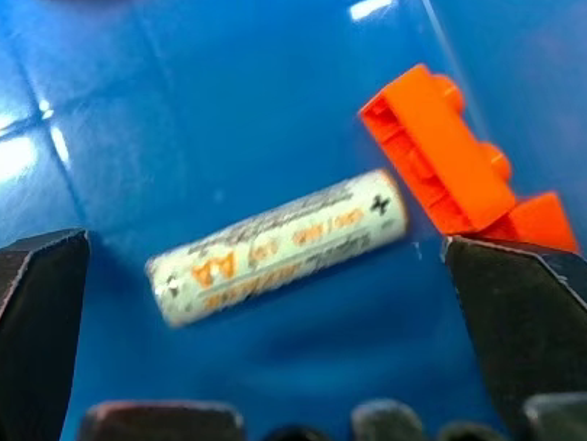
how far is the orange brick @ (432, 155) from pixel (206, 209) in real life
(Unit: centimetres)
About 4.2 cm
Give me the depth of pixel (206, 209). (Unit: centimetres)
About 10.9 cm
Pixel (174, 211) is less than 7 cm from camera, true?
No
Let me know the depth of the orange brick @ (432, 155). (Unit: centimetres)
About 10.0 cm
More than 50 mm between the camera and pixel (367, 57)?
Yes
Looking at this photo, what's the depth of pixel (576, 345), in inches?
About 2.9 in
